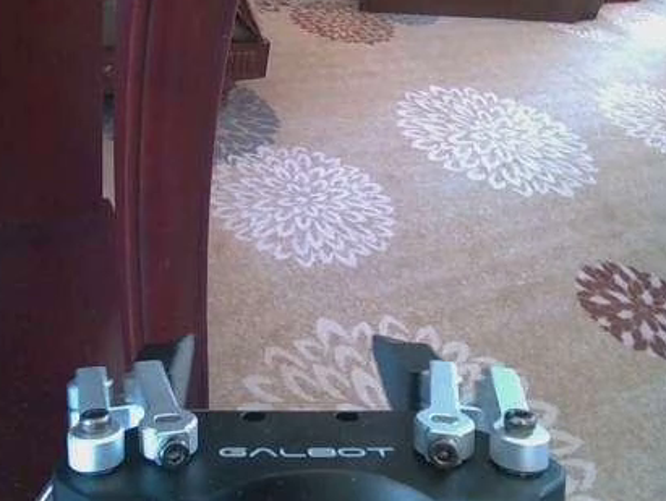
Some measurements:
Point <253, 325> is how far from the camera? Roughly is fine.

34 in.

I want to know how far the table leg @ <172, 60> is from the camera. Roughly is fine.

16 in.

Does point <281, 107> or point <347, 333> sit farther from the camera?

Point <281, 107>.

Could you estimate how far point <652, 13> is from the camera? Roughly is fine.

94 in.

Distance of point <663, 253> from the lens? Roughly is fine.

48 in.

